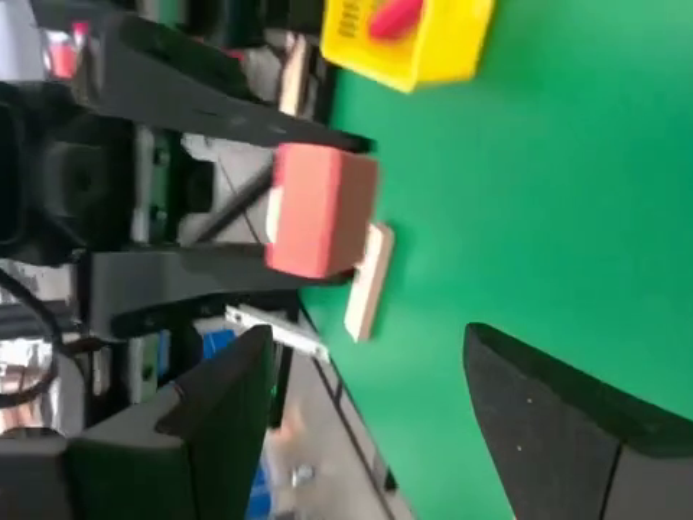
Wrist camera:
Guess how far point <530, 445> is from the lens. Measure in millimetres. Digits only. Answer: 79
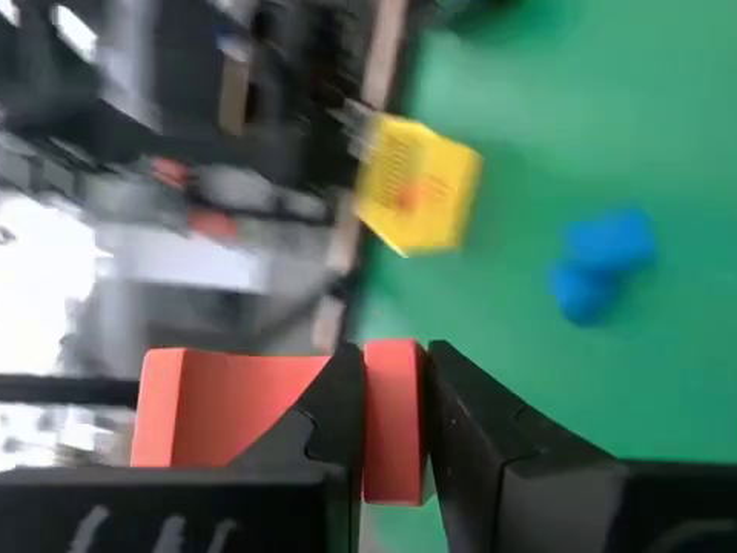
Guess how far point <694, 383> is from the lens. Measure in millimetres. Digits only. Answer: 244
